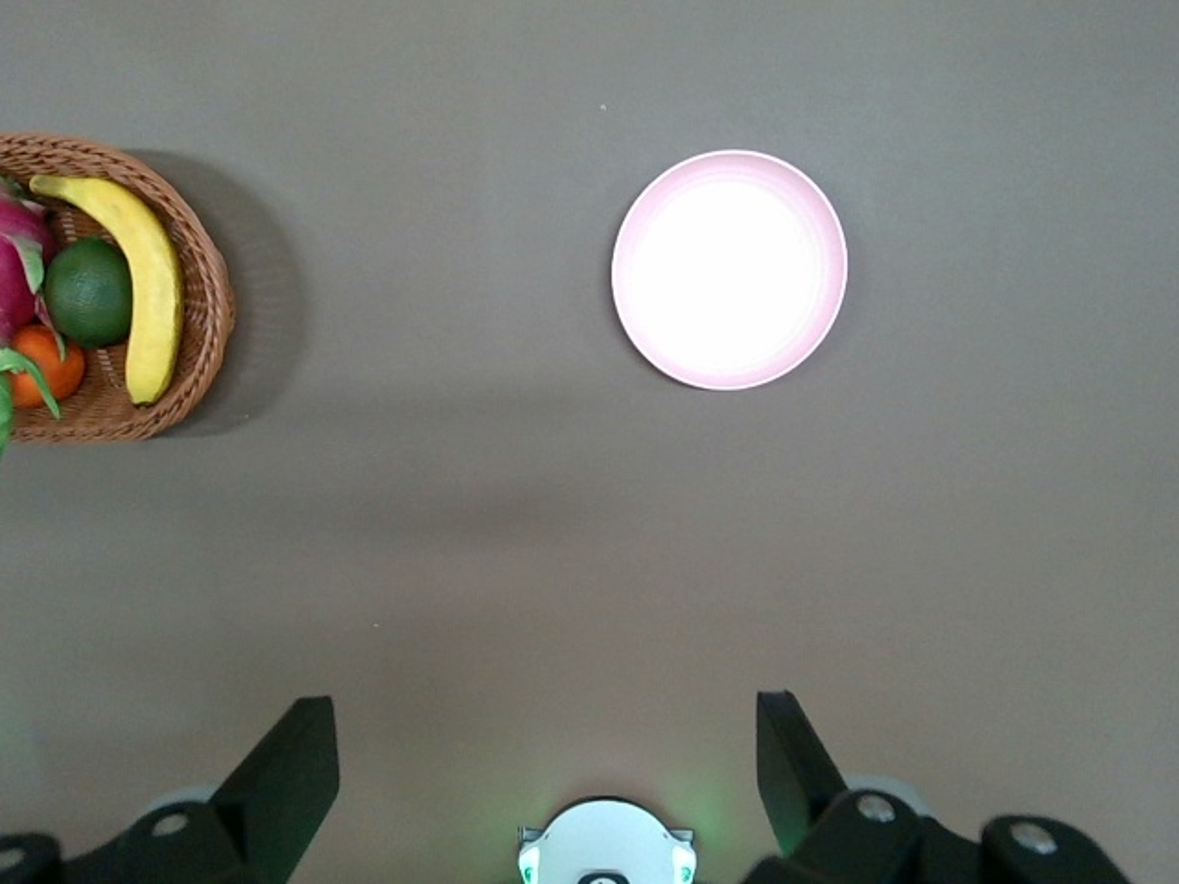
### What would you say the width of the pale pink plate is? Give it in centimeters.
20

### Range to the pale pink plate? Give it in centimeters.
61

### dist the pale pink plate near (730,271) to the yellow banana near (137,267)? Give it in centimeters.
49

